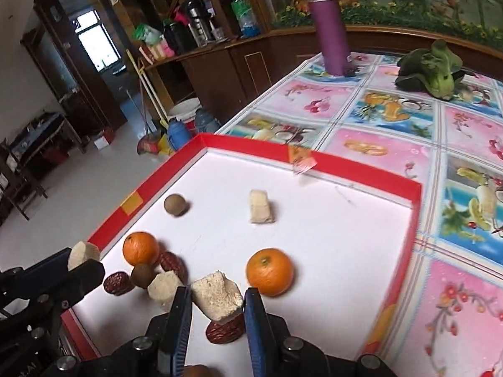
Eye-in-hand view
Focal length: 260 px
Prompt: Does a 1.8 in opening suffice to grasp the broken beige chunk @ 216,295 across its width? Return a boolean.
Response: true

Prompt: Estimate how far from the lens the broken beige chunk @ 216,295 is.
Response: 5 in

